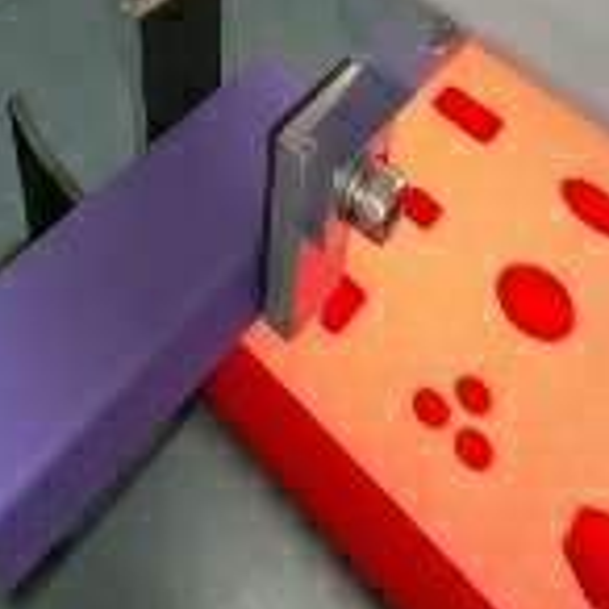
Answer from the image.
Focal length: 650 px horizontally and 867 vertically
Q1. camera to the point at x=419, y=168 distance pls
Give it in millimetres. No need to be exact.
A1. 349

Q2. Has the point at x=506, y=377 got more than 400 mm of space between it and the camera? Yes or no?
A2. No

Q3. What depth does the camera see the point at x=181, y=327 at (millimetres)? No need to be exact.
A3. 129

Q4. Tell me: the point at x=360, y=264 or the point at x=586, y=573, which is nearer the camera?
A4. point at x=586, y=573

